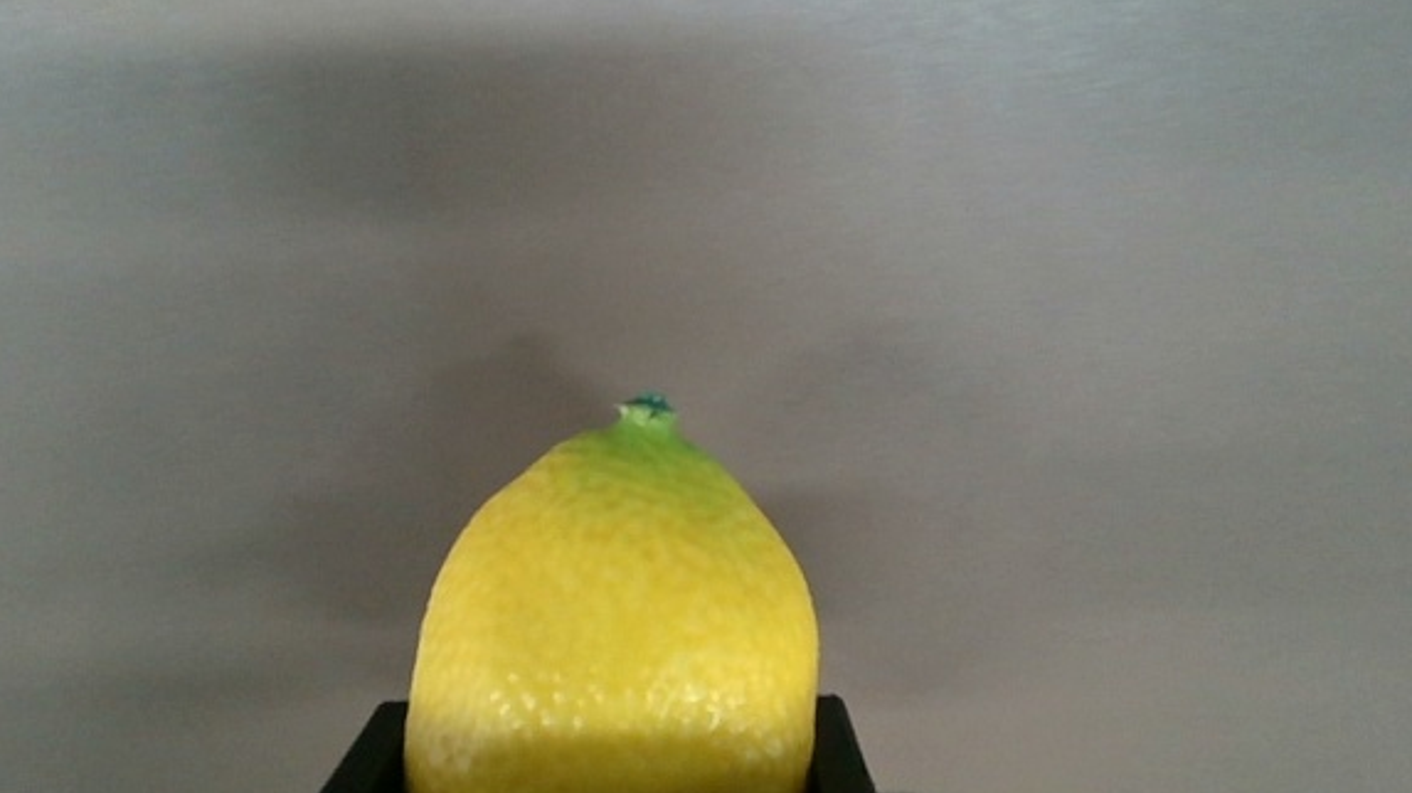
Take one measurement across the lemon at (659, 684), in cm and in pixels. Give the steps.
Actual size ≈ 5.5 cm
Edges: (412, 684), (814, 684)
Size in pixels = 814 - 412 = 402 px
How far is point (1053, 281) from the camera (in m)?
0.181
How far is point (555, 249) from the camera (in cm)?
18.1
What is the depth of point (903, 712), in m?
0.216
